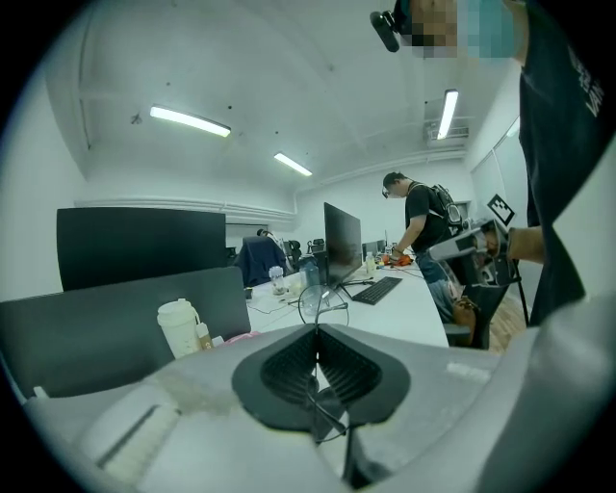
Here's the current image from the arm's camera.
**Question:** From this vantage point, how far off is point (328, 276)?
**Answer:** 0.59 m

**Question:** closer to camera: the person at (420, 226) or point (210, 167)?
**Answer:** the person at (420, 226)

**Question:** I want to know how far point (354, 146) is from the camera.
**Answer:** 2.85 m

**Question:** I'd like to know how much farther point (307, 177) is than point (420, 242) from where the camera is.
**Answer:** 2.90 m

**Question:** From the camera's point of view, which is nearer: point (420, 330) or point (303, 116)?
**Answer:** point (420, 330)

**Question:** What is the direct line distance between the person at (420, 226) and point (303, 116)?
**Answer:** 2.64 m

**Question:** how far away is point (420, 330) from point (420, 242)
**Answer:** 0.96 m

